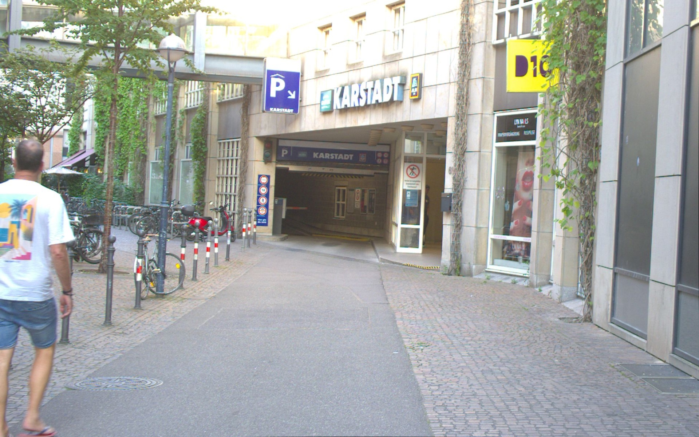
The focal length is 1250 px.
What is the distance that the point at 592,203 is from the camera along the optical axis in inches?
632

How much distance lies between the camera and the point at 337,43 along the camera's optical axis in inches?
1341

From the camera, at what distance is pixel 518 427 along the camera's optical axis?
27.7 feet

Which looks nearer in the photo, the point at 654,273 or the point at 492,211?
the point at 654,273

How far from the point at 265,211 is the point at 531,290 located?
18.6m

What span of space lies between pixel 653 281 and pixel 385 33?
1814 centimetres

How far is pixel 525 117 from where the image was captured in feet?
78.9

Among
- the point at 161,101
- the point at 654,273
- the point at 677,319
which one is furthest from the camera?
the point at 161,101

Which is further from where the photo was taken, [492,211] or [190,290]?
[492,211]

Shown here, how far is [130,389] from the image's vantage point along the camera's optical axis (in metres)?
9.83

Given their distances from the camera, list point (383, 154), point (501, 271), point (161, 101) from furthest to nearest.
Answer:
point (161, 101) > point (383, 154) > point (501, 271)

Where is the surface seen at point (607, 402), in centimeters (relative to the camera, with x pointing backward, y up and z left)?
(-937, -141, -195)

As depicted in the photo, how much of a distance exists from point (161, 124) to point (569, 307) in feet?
123

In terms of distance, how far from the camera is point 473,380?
34.6 ft

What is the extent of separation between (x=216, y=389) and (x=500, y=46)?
52.5 feet

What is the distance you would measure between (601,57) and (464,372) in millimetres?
6401

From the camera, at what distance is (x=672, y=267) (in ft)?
39.0

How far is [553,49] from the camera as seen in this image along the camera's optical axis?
1920cm

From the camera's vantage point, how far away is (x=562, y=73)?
19198 mm

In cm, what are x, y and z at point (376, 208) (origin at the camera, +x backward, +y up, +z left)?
(-4354, 18, -103)

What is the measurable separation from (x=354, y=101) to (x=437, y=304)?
14034 millimetres

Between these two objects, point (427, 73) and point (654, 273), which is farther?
point (427, 73)

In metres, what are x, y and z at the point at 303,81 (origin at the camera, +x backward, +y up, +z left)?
(-34.81, 3.69, 1.23)
